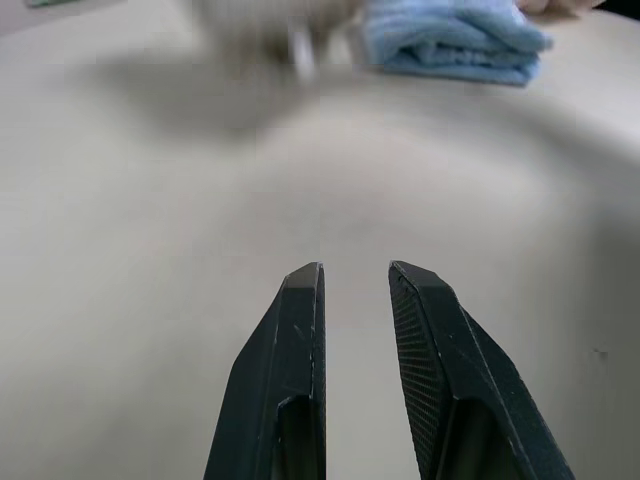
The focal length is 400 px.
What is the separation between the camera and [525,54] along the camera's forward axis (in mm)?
362

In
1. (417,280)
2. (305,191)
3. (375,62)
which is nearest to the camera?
(417,280)

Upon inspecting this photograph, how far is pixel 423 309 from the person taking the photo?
0.072m

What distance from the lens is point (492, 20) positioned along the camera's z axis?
35.4 centimetres

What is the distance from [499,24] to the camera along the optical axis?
35.3 cm

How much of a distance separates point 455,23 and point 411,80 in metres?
0.064

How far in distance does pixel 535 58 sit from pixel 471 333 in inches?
15.40

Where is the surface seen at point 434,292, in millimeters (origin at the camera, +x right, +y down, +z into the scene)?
(22, 10, 76)

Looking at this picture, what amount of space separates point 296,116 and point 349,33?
0.187 meters

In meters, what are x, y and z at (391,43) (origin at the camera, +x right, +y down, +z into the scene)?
(0.065, -0.181, 0.357)

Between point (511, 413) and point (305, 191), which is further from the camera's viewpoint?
point (305, 191)

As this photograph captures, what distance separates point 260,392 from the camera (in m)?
0.060

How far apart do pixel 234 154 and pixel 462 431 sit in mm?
234

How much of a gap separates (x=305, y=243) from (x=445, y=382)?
15.2 cm

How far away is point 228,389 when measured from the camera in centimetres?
6.2

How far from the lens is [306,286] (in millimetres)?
80

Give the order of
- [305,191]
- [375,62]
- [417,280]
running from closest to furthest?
[417,280] < [305,191] < [375,62]

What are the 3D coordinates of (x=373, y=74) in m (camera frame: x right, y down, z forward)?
(0.049, -0.155, 0.364)

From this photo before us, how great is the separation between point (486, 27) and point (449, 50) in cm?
3.8

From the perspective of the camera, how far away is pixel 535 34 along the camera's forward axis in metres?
0.351

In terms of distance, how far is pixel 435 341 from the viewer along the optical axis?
66mm

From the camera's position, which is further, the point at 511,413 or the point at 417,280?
the point at 417,280
